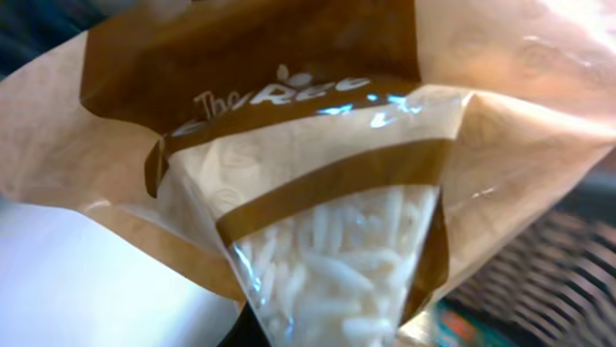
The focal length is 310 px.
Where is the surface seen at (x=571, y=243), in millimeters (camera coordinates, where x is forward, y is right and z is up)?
(274, 233, -61)

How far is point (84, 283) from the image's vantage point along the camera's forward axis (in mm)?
287

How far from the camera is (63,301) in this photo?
0.277 meters

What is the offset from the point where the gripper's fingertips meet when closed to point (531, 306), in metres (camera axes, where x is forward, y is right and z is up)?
(0.242, 0.245, -0.111)

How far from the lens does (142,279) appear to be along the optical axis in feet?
1.053

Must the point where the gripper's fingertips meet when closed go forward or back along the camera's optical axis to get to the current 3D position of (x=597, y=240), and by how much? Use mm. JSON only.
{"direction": "forward", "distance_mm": 162}

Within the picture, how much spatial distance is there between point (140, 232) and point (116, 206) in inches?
0.50

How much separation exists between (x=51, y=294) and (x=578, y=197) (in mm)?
451

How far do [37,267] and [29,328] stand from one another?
0.174 feet

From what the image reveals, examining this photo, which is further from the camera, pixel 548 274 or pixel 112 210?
pixel 548 274

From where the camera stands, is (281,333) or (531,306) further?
(531,306)

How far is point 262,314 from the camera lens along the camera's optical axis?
6.4 centimetres

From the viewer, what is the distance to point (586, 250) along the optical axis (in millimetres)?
267

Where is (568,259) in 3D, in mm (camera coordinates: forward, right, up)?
(283, 238, -78)

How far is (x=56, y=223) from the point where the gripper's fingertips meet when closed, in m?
0.270

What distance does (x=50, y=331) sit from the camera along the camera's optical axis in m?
0.273

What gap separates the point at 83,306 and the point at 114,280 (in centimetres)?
3.1

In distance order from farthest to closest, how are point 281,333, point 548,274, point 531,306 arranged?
point 531,306 → point 548,274 → point 281,333

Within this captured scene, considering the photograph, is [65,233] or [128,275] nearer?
[65,233]

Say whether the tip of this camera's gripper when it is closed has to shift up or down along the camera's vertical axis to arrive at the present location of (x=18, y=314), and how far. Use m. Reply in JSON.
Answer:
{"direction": "down", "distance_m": 0.081}

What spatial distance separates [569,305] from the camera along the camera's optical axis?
0.302 meters

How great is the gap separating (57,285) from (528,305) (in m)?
0.469

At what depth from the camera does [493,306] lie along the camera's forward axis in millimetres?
375

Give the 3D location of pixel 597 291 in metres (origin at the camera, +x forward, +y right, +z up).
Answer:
(0.275, 0.256, -0.104)

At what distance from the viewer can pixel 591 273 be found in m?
0.273

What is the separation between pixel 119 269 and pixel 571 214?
0.418 m

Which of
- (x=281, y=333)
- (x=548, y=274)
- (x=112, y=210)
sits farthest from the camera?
(x=548, y=274)
